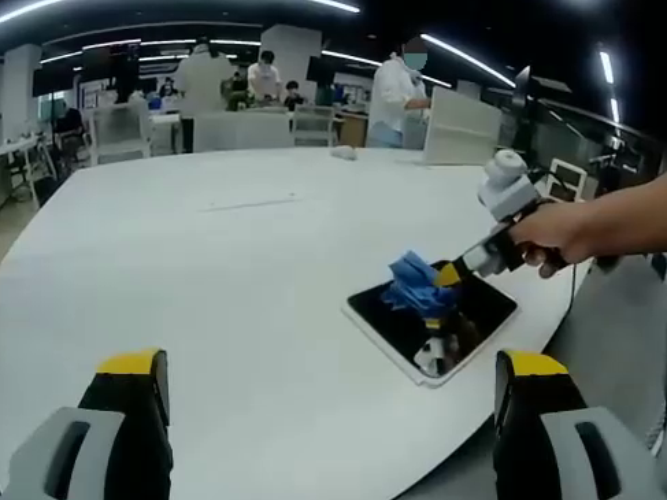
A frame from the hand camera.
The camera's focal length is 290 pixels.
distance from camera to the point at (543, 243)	27.1 centimetres
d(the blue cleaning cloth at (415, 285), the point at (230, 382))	26.7 centimetres
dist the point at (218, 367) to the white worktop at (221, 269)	19.8 centimetres
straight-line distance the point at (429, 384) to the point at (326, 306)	16.9 centimetres
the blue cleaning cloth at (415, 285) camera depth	39.0 centimetres
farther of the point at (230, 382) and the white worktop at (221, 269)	The white worktop at (221, 269)
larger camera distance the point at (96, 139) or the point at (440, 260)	The point at (96, 139)
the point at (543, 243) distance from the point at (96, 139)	228.7 centimetres
